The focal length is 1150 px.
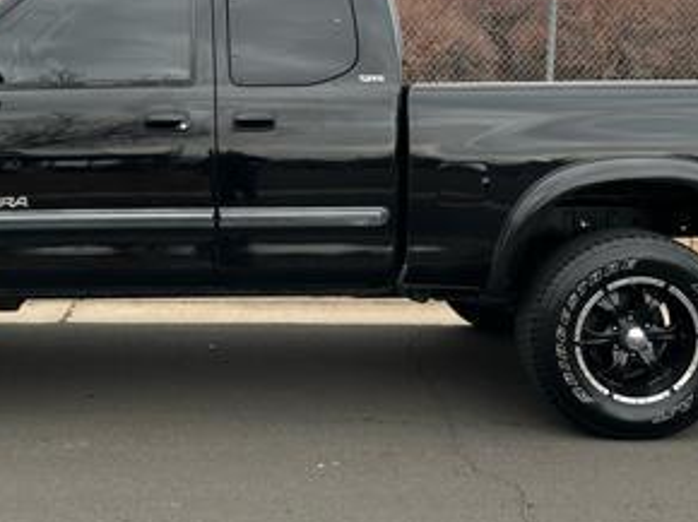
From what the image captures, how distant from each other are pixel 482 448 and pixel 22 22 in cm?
252

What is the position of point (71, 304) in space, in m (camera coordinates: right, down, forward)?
(-1.65, 0.26, 6.77)

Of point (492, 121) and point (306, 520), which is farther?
point (492, 121)

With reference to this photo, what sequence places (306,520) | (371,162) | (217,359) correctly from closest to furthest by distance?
(306,520)
(371,162)
(217,359)

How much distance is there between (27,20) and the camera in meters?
4.58

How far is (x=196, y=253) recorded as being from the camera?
4.68m

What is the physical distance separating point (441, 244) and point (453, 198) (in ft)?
0.65

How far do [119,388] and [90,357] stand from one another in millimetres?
553

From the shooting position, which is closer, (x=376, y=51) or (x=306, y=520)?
(x=306, y=520)

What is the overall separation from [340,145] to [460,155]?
0.49 meters

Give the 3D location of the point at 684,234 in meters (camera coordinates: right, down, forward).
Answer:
(1.51, -0.13, 5.35)

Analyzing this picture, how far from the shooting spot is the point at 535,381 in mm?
4806

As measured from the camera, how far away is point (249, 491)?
4.18m

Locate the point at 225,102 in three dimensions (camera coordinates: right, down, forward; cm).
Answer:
(-50, -64, 460)

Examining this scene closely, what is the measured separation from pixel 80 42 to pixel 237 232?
102 cm

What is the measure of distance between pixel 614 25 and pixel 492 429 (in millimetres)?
11033

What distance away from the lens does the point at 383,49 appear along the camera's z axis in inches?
187

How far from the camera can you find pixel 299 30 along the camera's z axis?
4748mm

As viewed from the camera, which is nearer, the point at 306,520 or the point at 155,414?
the point at 306,520

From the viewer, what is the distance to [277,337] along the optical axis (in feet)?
20.5

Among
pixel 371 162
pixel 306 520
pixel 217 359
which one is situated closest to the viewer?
pixel 306 520

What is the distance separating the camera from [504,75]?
1466 centimetres

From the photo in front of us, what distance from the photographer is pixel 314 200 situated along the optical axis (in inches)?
184
